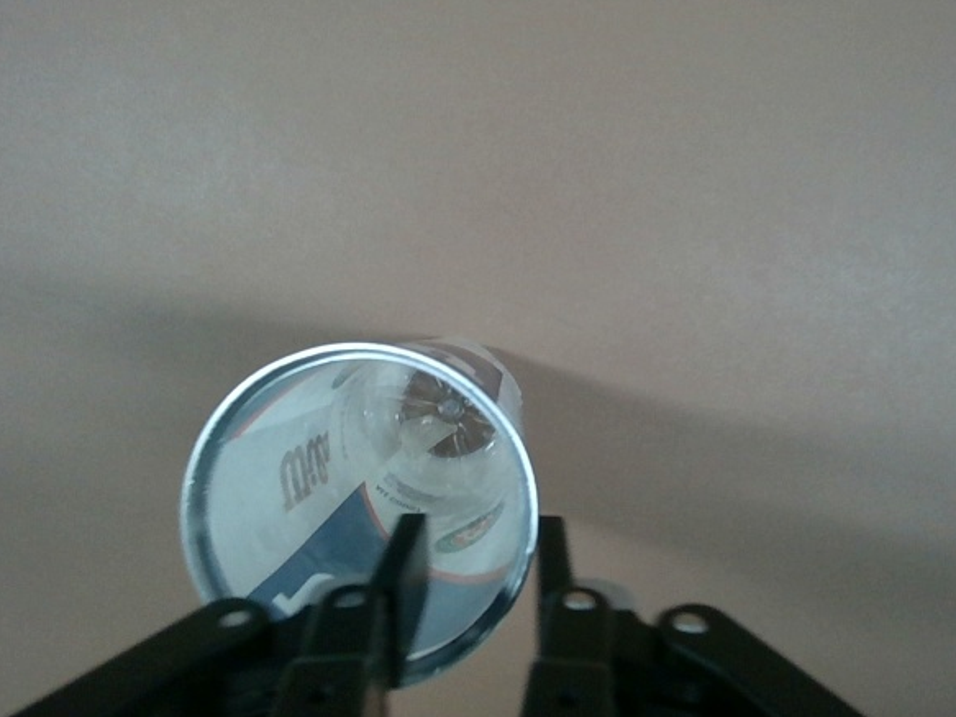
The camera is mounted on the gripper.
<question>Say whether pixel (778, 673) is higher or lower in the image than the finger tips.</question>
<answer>Lower.</answer>
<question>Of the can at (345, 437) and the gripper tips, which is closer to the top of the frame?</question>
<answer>The can at (345, 437).</answer>
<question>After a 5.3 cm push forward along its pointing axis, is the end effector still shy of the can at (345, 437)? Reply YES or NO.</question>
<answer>YES.</answer>
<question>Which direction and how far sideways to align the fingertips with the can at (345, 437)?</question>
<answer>5.8 cm to the left.</answer>
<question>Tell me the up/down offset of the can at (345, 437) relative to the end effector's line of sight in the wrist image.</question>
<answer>1.6 cm up.</answer>
